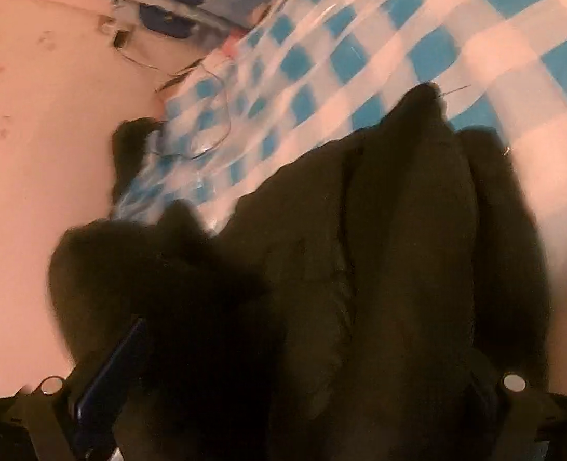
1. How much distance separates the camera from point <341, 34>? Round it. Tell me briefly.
Looks like 40 cm.
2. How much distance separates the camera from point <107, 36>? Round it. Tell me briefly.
Looks like 92 cm.
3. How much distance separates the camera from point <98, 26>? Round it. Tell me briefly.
Looks like 87 cm.
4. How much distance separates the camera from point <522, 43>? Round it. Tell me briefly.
Looks like 16 cm.
